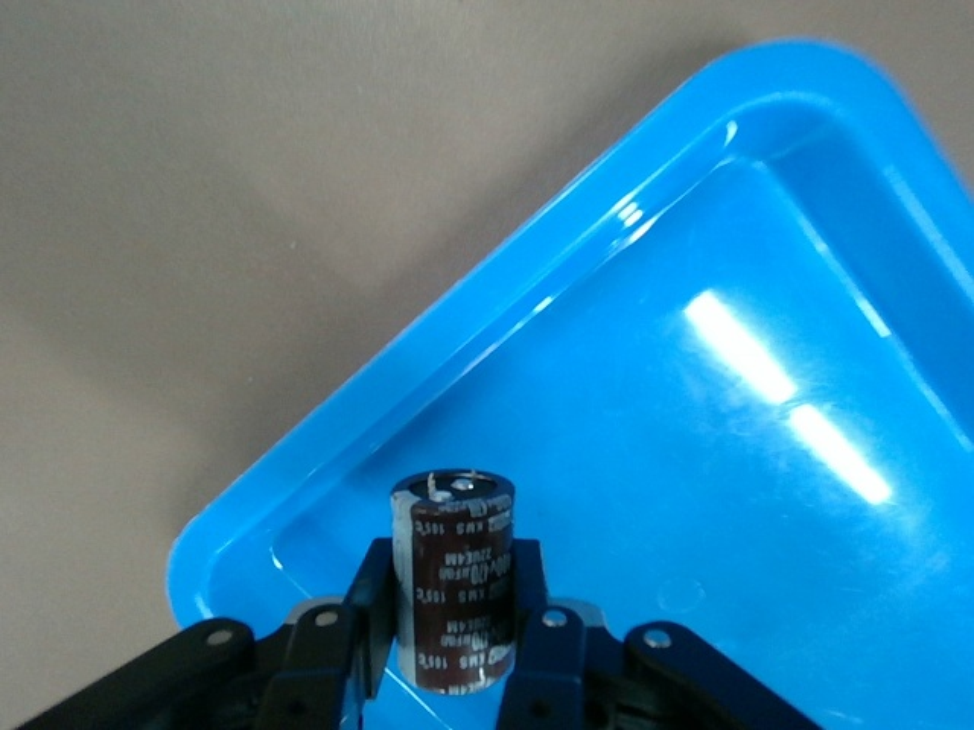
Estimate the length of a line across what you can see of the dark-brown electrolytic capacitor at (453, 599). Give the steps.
True size: about 5.3 cm
Edge pixels: (452, 470), (454, 694)
Size in pixels = sqrt((454 - 452)^2 + (694 - 470)^2) = 224 px
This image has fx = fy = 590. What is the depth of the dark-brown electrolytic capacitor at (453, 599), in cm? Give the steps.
Distance from the camera = focal length * true size / size in pixels = 590 * 5.3 / 224 = 14.0 cm
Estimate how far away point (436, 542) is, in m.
0.136
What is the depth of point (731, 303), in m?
0.184
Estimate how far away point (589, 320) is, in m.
0.187
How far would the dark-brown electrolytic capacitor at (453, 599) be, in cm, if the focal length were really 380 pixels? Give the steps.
Distance from the camera = focal length * true size / size in pixels = 380 * 5.3 / 224 = 9.0 cm
